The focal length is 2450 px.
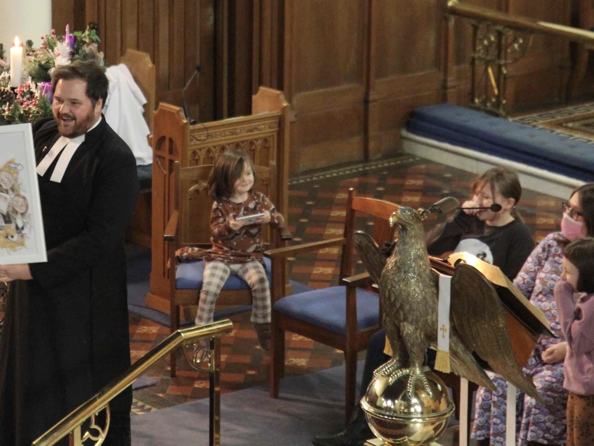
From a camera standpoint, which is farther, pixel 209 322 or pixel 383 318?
pixel 209 322

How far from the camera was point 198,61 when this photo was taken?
60.4ft

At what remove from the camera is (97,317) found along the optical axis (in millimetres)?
8039

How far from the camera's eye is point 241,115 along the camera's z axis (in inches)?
742

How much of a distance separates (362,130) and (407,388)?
15231mm

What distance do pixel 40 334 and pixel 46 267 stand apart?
47 centimetres

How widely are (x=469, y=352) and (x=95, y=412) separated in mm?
2675

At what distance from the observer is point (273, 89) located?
45.7 ft

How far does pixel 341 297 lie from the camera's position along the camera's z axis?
36.0 feet

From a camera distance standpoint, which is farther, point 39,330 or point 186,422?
point 186,422

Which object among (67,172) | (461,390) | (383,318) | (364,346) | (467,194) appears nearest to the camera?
(383,318)

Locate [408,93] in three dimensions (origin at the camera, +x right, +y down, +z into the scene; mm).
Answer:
(905, -1050, 19919)

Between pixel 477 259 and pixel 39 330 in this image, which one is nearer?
pixel 477 259

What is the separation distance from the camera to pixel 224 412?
10677 mm

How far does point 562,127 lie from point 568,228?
11.0 metres

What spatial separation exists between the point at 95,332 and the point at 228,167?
349cm

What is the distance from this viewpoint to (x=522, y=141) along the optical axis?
60.7 ft

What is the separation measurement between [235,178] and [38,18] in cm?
343

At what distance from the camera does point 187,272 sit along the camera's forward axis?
38.3 ft

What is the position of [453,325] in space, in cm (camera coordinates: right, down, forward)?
(30, 20, 468)

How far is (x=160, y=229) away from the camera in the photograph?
13.2 metres

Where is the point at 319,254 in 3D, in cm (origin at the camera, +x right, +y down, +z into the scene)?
(14, 20, 1529)

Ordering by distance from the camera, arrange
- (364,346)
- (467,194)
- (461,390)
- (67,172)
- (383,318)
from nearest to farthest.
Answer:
1. (383,318)
2. (461,390)
3. (67,172)
4. (364,346)
5. (467,194)
